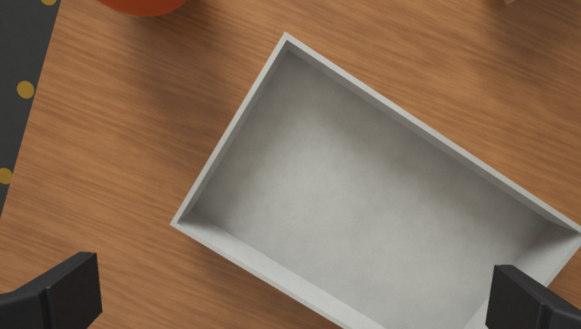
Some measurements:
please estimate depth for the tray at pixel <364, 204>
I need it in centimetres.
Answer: 19.1 centimetres or so.
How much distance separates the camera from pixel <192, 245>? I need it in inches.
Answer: I'd estimate 7.9 inches.
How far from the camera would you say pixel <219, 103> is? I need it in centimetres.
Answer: 18.7 centimetres.
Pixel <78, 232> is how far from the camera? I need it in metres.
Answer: The depth is 0.200 metres.
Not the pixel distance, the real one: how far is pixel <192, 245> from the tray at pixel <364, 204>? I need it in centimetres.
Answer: My estimate is 11.0 centimetres.
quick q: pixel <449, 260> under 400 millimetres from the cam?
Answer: Yes
